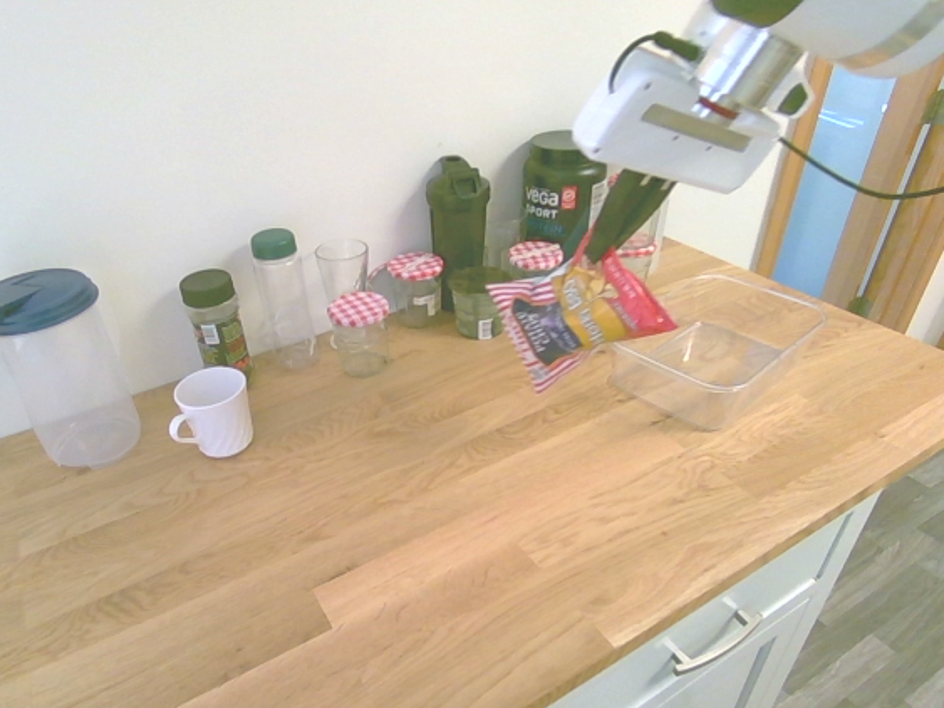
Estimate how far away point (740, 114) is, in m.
0.547
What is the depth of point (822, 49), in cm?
41.2
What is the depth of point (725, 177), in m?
0.600
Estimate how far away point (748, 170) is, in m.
0.603
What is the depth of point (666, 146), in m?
0.546
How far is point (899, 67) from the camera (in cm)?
42.0
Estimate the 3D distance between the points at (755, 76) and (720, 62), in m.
0.028
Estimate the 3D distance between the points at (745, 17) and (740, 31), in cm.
10.8
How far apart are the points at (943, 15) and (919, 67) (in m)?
0.039
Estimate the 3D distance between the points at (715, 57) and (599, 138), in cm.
9.7
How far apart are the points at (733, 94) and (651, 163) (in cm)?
7.6
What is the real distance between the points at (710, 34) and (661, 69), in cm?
4.6
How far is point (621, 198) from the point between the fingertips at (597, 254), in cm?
6.4
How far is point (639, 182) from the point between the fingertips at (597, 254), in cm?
8.7
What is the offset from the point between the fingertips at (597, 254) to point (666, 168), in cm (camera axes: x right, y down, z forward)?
3.5, -5.5, -8.1
